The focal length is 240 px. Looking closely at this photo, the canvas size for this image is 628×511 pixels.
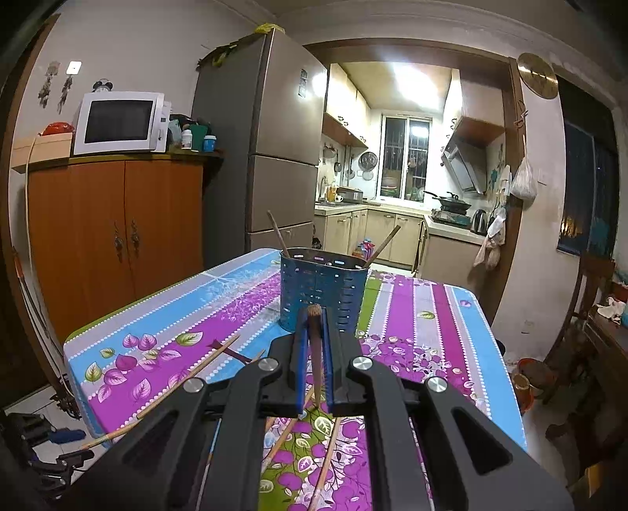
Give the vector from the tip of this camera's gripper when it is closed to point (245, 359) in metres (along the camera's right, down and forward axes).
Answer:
(-0.110, 0.119, 0.215)

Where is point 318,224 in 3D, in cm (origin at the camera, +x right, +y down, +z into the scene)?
(2.6, -29.1, 196.0)

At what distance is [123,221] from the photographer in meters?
0.689

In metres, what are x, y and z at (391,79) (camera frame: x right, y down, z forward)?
(0.867, -2.035, 2.067)

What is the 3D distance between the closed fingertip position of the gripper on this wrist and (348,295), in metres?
0.255

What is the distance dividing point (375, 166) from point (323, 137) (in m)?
1.049

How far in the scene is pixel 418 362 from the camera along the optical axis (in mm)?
357

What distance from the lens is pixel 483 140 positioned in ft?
5.174

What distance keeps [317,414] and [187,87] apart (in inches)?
65.56

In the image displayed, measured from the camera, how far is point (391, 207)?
315.2 cm

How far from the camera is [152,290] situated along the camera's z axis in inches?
34.38

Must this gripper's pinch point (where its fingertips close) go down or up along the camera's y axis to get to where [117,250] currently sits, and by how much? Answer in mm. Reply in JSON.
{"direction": "up", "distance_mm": 70}

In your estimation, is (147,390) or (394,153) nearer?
(147,390)

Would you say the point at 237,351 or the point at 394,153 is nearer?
the point at 237,351

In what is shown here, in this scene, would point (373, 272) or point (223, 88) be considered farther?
point (223, 88)

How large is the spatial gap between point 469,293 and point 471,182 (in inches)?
69.07

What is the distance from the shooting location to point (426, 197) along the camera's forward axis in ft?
10.830

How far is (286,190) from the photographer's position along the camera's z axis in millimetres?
1189

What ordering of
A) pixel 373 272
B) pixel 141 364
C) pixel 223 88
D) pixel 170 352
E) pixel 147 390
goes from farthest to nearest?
pixel 223 88, pixel 373 272, pixel 170 352, pixel 141 364, pixel 147 390

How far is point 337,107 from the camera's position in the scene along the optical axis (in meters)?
2.040

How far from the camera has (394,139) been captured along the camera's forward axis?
128.80 inches

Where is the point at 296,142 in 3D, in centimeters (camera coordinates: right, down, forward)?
(-10.1, -61.3, 115.8)

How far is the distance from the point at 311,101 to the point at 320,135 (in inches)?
9.38

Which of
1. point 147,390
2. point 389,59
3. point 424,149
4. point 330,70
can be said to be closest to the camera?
point 147,390

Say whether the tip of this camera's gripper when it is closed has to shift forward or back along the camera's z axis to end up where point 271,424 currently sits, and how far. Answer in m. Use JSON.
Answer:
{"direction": "forward", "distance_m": 0.106}

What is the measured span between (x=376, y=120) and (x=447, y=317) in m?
3.597

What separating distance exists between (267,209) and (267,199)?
47 mm
